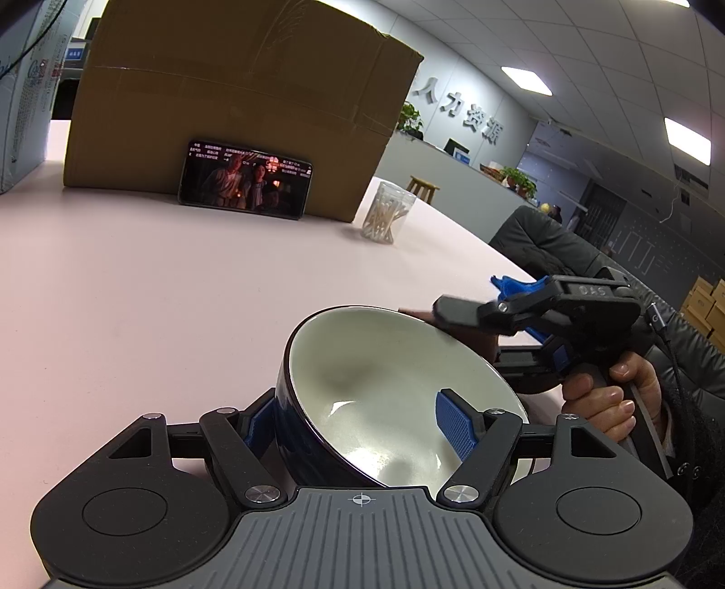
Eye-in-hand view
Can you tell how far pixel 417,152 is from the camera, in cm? Looks like 293 cm.
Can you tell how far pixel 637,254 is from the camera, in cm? Looks like 394 cm.
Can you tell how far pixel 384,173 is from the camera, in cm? Looks like 302 cm.
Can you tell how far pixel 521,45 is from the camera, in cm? Looks like 241 cm.
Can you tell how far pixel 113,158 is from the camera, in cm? Looks like 26 cm.
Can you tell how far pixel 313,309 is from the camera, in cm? Looks like 25 cm.
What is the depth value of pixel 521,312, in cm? 18 cm, roughly.
